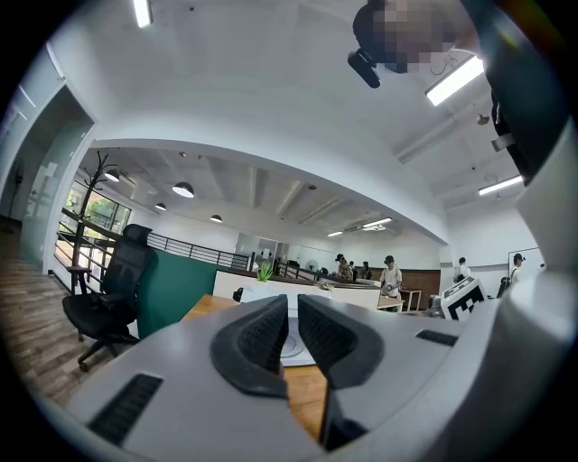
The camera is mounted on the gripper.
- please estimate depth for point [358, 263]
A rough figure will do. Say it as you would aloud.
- five hundred thirteen centimetres
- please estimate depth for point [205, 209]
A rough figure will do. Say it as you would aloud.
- five hundred thirty-one centimetres
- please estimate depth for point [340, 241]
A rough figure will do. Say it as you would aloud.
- five hundred sixty-four centimetres
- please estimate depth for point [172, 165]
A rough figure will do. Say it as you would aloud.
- three hundred forty-five centimetres
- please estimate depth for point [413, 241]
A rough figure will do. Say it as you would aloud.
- three hundred seventy-eight centimetres
